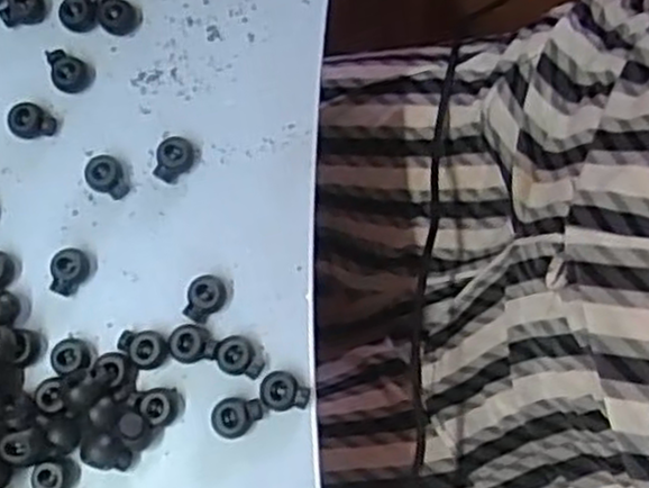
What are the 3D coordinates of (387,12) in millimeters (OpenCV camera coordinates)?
(57, -208, 760)

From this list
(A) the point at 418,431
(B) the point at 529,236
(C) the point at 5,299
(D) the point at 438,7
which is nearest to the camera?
(C) the point at 5,299

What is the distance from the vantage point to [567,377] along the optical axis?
1.480ft

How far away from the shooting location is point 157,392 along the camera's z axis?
38.3 centimetres

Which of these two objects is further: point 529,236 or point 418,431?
point 418,431

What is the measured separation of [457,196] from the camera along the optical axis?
0.571 meters

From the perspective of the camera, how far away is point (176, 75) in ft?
1.379

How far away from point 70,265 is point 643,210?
0.270 meters

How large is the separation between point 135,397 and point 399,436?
0.710 ft

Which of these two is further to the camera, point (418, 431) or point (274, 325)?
point (418, 431)

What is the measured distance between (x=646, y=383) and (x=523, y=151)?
17.9 cm

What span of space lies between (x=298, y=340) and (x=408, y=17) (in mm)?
459

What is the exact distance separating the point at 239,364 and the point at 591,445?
0.684ft

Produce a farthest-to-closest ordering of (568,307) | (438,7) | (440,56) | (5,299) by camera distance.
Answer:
(438,7) → (440,56) → (568,307) → (5,299)

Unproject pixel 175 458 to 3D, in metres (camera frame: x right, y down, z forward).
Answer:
(-0.068, 0.098, 0.383)

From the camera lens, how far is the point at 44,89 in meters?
0.415

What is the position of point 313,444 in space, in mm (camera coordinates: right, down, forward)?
(-5, 91, 383)

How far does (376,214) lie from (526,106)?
0.134m

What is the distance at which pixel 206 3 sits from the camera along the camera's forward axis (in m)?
0.425

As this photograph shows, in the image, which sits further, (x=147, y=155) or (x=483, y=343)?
(x=483, y=343)

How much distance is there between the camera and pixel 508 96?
540 millimetres

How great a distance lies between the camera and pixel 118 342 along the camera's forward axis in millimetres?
390

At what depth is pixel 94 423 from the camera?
1.224ft
